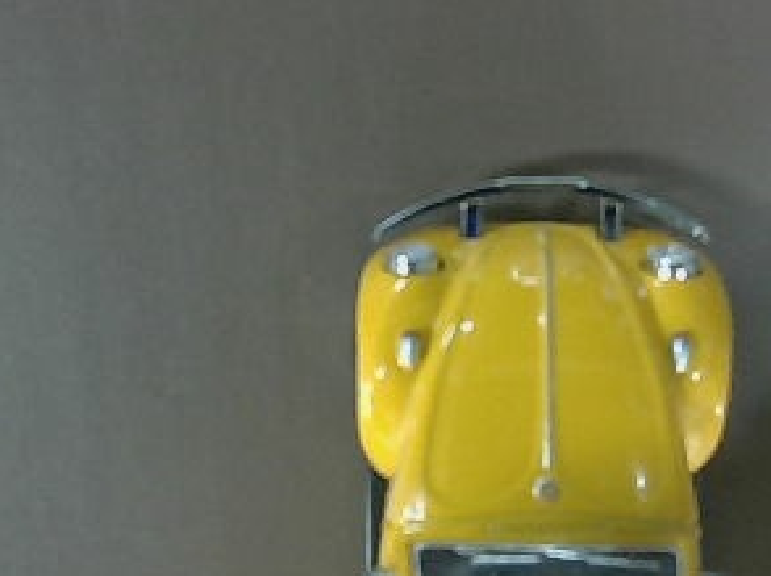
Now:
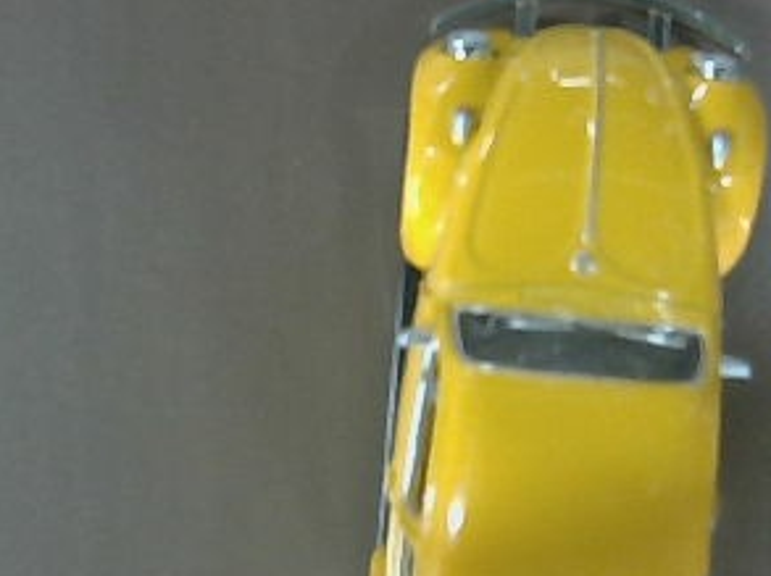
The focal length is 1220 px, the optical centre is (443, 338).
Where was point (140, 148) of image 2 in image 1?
[147, 273]
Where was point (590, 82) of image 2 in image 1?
moved
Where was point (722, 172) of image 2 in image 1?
moved
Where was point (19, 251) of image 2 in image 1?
[24, 384]
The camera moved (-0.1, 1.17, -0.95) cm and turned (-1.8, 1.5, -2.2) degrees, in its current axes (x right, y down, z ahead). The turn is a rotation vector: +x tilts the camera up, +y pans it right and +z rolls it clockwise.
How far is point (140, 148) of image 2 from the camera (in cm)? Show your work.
In image 1: (147, 273)
Lens distortion: small
Without the rotation = (147, 273) rotated by (1.8, -1.5, 2.2) degrees = (116, 222)
Disparity in y = 222 - 148 = 74 px
Pixels from centre = 222 - 338 = -116 px
Depth = (focal length * move down - pixels from centre * move ahead) / disparity = (1220 * 1.17 - (-116) * (-0.95)) / 74 = (1427.4 - 110.2) / 74 = 1317.2 / 74 = 17.8 cm
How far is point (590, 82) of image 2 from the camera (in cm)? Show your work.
In image 1: it moved, so can't triangulate
Depth ≈ 15.1 cm
